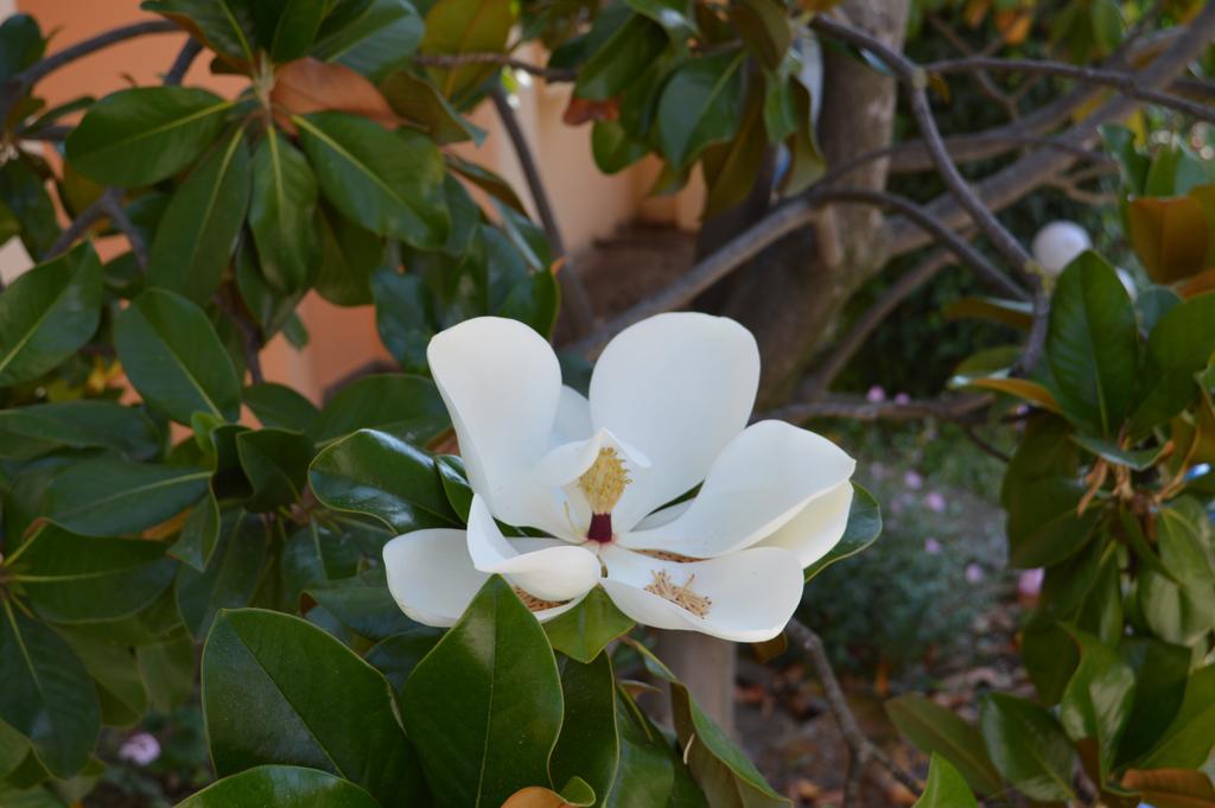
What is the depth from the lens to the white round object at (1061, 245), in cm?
202.5
